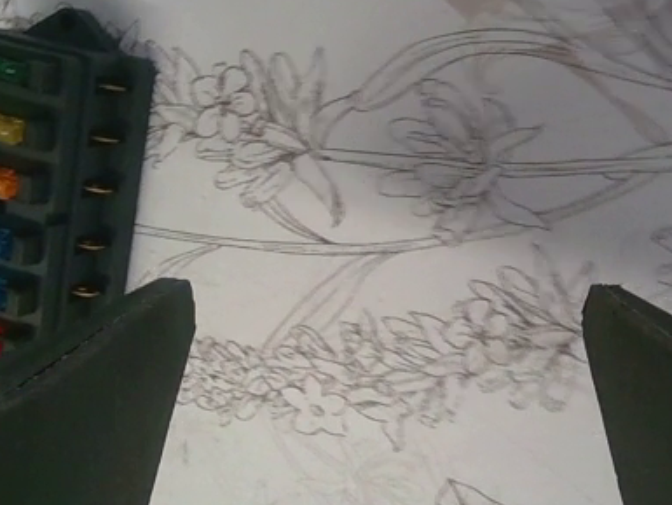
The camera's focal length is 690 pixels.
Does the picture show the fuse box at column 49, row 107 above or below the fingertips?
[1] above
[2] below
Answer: [1]
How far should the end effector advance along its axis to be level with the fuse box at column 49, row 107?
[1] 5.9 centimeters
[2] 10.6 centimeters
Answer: [1]
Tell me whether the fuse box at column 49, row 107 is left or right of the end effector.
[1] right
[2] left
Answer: [2]
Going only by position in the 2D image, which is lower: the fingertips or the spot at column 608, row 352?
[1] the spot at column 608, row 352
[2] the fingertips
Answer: [1]
